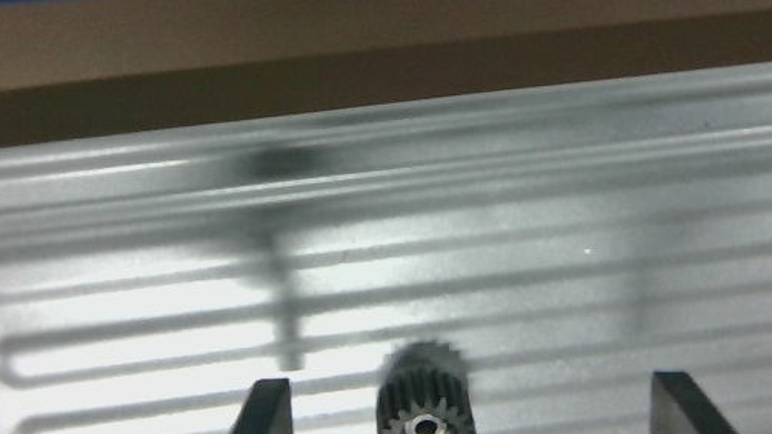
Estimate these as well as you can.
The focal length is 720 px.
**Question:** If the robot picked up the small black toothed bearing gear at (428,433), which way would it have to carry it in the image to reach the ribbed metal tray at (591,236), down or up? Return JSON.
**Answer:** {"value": "up"}

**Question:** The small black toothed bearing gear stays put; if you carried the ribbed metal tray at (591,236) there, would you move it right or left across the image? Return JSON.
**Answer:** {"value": "left"}

